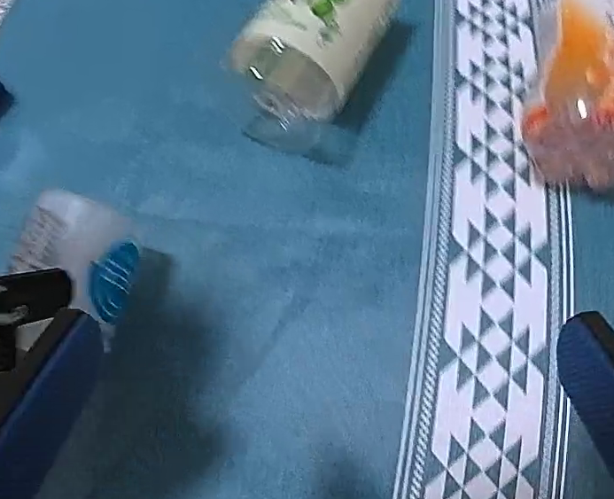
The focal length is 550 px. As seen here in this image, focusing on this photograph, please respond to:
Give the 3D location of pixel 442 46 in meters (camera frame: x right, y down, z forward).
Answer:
(0.079, -0.117, 0.295)

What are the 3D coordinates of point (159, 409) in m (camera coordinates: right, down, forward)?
(-0.071, 0.079, 0.250)

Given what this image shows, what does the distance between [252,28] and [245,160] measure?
0.07 metres

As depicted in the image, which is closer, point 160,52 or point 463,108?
point 463,108

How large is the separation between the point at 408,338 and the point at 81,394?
164 millimetres

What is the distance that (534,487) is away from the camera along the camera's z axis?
0.20m

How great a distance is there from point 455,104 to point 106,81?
234mm

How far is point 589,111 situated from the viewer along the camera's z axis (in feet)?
0.66

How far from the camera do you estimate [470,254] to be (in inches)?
9.67

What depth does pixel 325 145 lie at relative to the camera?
0.937 ft

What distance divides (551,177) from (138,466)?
0.24 metres

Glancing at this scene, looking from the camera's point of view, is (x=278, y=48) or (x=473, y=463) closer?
(x=473, y=463)

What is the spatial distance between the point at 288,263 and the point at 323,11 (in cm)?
12.5

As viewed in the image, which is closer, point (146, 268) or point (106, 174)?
point (146, 268)

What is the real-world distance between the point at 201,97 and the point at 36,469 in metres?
0.27

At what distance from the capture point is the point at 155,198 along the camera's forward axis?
298mm

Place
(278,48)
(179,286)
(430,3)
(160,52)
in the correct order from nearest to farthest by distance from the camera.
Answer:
(278,48)
(179,286)
(430,3)
(160,52)

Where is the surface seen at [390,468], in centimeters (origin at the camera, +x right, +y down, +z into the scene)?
(3.4, 9.4, 21.7)

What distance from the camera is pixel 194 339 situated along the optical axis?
0.26m

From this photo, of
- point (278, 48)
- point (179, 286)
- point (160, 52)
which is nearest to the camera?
point (278, 48)

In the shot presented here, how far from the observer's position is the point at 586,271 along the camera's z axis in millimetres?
228

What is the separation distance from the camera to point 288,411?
237mm

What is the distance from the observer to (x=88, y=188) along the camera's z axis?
313mm
